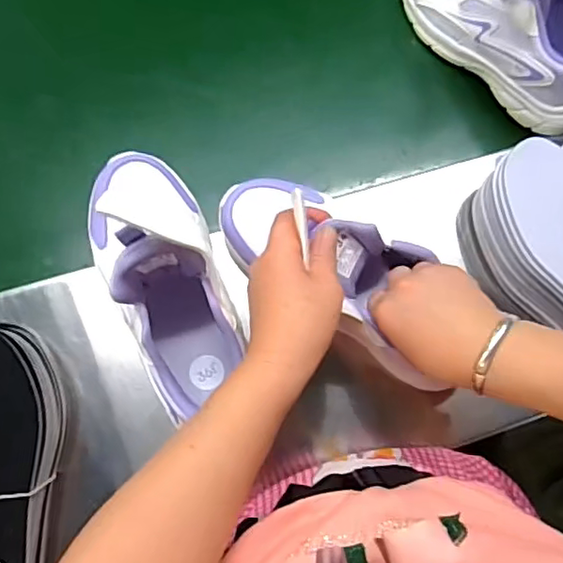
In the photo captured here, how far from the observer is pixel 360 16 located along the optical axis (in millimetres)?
577

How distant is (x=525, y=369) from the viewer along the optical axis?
0.320 meters

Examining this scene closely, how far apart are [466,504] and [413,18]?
46.4 cm

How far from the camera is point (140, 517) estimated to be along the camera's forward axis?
0.983 ft

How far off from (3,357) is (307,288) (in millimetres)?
235

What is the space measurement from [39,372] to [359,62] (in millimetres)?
410

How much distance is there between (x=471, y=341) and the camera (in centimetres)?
34.0

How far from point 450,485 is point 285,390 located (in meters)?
0.110

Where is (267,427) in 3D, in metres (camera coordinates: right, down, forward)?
(-0.007, 0.084, 0.332)

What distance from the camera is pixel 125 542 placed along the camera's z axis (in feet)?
0.962

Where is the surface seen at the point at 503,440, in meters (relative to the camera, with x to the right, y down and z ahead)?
(0.405, 0.289, 1.015)

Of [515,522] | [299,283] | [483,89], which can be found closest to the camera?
[515,522]

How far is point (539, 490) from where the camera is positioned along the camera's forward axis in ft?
3.189

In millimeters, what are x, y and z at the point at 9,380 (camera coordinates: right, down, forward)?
(-194, 72, 430)

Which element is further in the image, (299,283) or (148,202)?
(148,202)

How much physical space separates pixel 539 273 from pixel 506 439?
0.655 m

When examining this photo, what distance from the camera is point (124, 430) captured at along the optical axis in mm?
493

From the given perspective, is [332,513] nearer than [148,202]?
Yes

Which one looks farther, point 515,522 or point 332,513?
point 332,513

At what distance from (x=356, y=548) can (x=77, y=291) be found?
31.2cm

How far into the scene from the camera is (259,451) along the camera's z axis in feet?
1.083

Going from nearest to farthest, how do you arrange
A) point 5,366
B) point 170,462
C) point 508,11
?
1. point 170,462
2. point 5,366
3. point 508,11

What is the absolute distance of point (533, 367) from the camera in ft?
1.040
